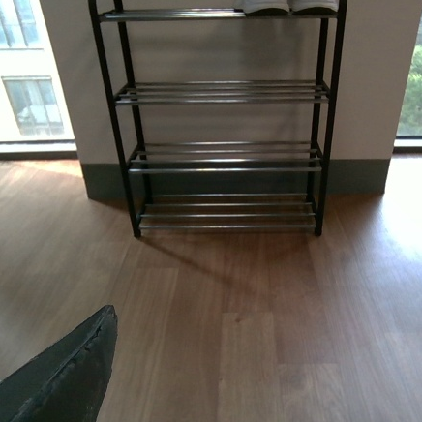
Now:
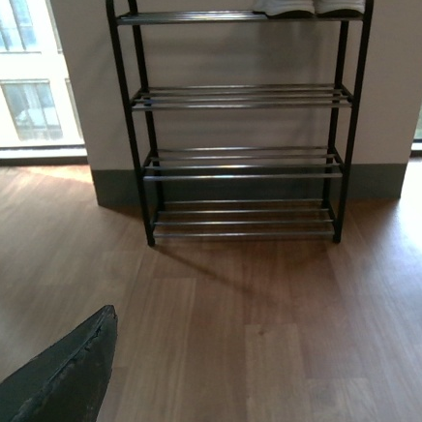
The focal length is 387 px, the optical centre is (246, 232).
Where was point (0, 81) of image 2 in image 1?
[2, 78]
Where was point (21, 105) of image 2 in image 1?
[24, 102]
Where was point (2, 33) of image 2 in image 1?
[5, 30]
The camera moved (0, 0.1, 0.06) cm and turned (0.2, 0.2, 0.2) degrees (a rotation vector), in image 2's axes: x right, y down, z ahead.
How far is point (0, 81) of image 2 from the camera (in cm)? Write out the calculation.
Same point in image 1: (2, 78)
Lens distortion: small
With the camera's turn undone = (2, 78) rotated by (-0.2, -0.2, -0.2) degrees = (0, 80)
Disparity in y = 80 - 81 = -1 px, too small to triangulate
Estimated depth ≈ 132.4 cm
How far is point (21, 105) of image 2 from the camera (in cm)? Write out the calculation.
Same point in image 1: (24, 102)
Lens distortion: small
With the camera's turn undone = (24, 102) rotated by (-0.2, -0.2, -0.2) degrees = (22, 104)
Disparity in x = 22 - 21 = 1 px, too small to triangulate
Estimated depth ≈ 136.9 cm
